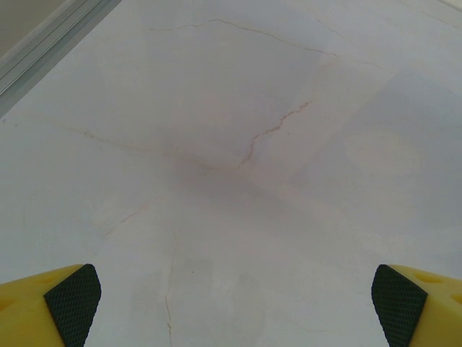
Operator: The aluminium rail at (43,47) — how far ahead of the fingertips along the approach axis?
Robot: 21.1 centimetres from the fingertips.
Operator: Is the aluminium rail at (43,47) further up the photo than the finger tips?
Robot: Yes.
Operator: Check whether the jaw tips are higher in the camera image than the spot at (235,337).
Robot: Yes.
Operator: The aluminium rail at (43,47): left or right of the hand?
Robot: Left.
